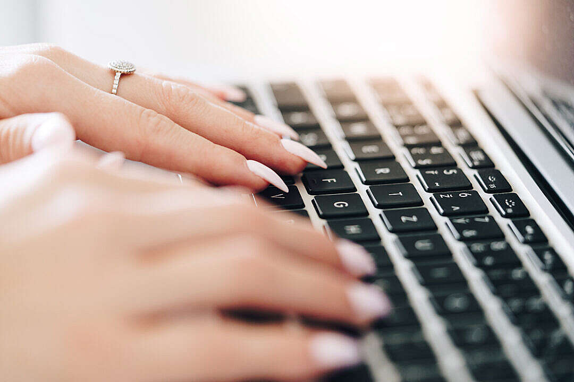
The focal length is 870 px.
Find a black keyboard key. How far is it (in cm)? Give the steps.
Pixel: (394, 196)
Edges: (366, 193), (420, 197)
Apparent size = √((420 − 366)² + (197 − 193)²) = 54 px
Real size ≈ 1.5 cm
Depth = focal length × real size / apparent size = 870 × 1.5 / 54 = 24.2 cm
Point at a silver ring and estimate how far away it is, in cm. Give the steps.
Pixel: (120, 71)
Edges: (111, 93), (124, 61)
Apparent size = √((124 − 111)² + (93 − 61)²) = 35 px
Real size ≈ 1.1 cm
Depth = focal length × real size / apparent size = 870 × 1.1 / 35 = 27.3 cm
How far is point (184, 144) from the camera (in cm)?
26.3
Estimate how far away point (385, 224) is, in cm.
23.6
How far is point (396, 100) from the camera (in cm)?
29.7
